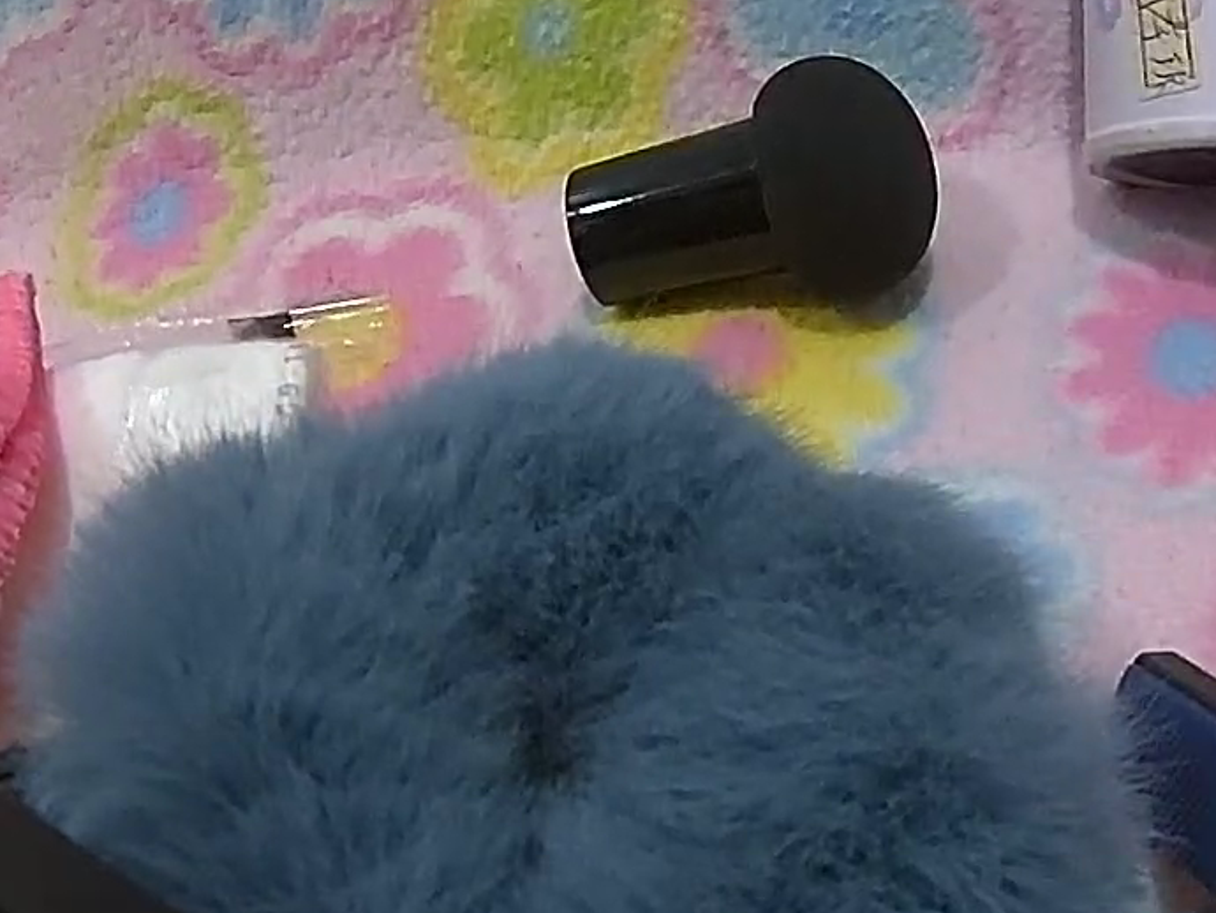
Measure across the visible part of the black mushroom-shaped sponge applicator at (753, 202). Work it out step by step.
Physical size ≈ 5.7 cm
Opposite edges: (572, 248), (932, 158)
Size in pixels = sqrt((932 - 572)^2 + (248 - 158)^2) = 371 px
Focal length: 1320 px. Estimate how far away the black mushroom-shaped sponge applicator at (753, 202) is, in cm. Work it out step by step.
Depth = focal length * physical size / size in pixels = 1320 * 5.7 / 371 = 20.3 cm
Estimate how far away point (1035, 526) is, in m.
0.168
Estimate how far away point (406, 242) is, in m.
0.233
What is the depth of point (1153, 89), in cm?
18.4
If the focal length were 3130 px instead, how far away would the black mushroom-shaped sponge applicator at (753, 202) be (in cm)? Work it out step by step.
Depth = focal length * physical size / size in pixels = 3130 * 5.7 / 371 = 48.1 cm
